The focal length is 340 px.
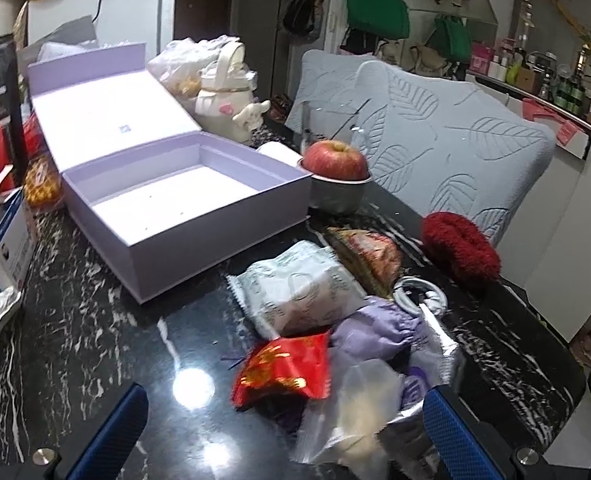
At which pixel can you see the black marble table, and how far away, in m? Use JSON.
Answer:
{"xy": [174, 463], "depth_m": 0.153}

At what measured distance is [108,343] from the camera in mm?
219

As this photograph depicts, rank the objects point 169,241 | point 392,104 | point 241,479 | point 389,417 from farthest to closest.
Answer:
1. point 392,104
2. point 169,241
3. point 389,417
4. point 241,479

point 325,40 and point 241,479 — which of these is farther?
point 325,40

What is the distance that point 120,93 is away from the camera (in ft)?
1.51

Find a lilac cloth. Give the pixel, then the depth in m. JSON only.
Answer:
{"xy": [376, 325], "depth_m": 0.228}

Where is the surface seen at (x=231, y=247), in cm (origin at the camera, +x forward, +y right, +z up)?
(32.0, -6.2, -0.7)

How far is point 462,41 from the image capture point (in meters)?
1.99

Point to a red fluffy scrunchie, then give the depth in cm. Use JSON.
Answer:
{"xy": [460, 245], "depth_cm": 31.8}

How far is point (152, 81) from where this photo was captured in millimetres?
512

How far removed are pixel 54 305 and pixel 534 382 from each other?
445 millimetres

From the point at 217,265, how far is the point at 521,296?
1581mm

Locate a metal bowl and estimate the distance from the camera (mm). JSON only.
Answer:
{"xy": [338, 196], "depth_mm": 384}

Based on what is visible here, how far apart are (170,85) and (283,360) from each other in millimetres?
550

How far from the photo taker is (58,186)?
35.9 centimetres

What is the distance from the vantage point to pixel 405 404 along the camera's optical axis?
0.20 meters

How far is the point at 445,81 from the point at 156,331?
674mm

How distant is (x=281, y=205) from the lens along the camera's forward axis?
352 mm

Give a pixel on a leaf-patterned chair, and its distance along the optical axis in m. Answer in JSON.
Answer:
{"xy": [436, 148], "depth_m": 0.557}

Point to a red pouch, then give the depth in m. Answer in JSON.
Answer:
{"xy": [283, 371], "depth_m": 0.177}

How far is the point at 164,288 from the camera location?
10.66 inches

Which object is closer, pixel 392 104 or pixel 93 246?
pixel 93 246

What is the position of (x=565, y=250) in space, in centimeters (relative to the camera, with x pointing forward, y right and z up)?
(118.5, 126.0, 0.9)
